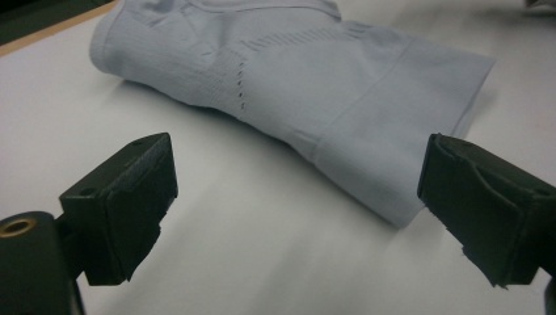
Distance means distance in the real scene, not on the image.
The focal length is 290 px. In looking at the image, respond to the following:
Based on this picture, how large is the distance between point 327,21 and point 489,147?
15.3 cm

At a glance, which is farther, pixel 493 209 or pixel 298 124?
pixel 298 124

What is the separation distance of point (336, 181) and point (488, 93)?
157 millimetres

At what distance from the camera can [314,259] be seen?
139mm

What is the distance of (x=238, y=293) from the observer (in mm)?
130

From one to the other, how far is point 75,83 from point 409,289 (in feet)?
1.02

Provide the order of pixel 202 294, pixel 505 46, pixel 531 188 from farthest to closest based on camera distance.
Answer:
1. pixel 505 46
2. pixel 202 294
3. pixel 531 188

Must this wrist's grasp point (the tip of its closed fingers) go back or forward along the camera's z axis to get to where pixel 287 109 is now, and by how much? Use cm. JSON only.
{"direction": "forward", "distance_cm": 5.4}

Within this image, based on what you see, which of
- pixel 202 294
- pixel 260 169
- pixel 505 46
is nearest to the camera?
pixel 202 294

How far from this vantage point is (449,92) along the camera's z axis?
197 mm

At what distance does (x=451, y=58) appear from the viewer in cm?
20.9

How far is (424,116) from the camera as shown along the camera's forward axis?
0.608 ft

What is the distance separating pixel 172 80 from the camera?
0.20 metres

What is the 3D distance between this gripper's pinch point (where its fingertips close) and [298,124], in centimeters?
5.2

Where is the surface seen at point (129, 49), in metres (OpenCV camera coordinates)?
(-0.114, -0.083, 0.217)

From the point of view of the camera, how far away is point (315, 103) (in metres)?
0.17

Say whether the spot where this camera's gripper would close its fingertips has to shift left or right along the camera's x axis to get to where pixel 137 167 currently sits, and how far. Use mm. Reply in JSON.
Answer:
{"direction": "left", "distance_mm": 43}

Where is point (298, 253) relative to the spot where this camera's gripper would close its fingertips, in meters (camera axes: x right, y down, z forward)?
(0.005, 0.052, 0.033)

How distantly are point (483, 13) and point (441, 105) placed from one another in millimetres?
204

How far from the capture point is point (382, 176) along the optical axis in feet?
0.46

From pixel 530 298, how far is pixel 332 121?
11.9 centimetres

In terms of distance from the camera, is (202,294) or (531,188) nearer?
(531,188)

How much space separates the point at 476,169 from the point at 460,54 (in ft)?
0.58

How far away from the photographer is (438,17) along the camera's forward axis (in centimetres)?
31.1

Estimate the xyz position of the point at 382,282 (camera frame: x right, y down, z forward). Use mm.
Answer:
(48, 57, 130)

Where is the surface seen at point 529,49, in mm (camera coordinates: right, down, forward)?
(227, -98, 256)
